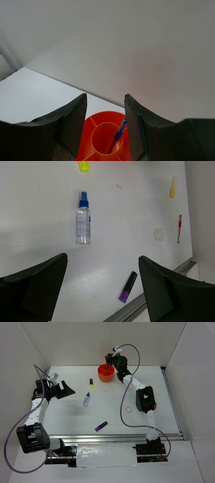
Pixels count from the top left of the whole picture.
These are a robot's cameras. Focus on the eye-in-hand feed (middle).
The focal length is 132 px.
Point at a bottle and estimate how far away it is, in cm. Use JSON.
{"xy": [83, 226], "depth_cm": 31.2}
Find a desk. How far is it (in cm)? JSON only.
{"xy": [40, 211], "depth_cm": 27.5}
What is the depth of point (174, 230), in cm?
64.9
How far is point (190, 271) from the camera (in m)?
0.76
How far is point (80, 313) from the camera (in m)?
0.33
